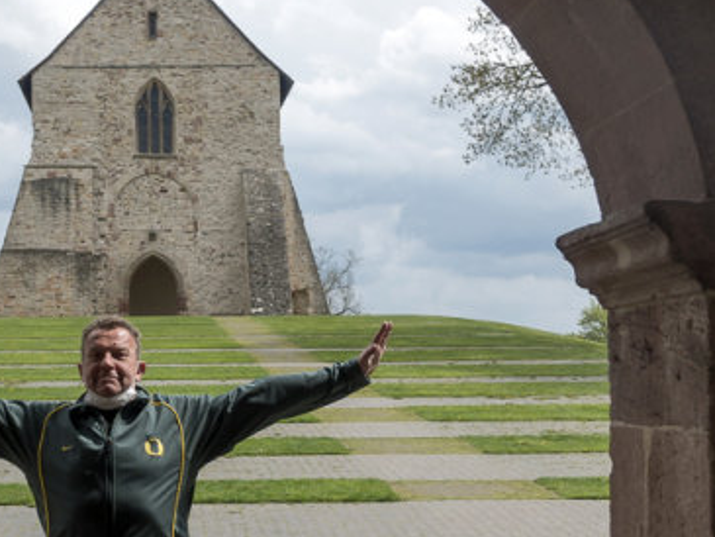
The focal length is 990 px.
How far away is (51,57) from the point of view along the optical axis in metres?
33.1

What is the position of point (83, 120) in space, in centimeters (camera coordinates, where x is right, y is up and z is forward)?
(-932, 506, 3320)

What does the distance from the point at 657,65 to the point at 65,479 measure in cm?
206

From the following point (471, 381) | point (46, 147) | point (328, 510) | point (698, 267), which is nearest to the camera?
point (698, 267)

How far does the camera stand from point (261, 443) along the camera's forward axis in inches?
529

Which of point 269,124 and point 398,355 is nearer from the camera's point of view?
point 398,355

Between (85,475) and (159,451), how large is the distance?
243 millimetres

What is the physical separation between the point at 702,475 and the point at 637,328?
0.51 meters

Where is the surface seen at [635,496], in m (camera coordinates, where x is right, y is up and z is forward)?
(0.81, -0.68, 3.08)

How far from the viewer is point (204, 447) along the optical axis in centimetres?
319

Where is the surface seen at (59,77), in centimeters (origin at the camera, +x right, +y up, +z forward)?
(-1012, 652, 3318)

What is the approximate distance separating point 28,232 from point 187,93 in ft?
24.1

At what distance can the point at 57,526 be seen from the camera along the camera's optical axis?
2.86m

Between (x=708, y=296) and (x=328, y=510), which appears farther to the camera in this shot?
(x=328, y=510)

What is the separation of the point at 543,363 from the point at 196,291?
1471cm

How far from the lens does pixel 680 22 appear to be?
2.93 meters

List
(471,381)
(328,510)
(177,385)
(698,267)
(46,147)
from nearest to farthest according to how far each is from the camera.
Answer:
1. (698,267)
2. (328,510)
3. (177,385)
4. (471,381)
5. (46,147)

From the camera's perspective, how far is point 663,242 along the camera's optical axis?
2790 millimetres

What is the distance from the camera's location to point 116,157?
33.3 m

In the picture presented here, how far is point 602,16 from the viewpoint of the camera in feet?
10.1

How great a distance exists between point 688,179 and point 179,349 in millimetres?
19317

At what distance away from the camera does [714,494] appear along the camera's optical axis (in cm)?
273

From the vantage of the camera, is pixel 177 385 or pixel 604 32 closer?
pixel 604 32
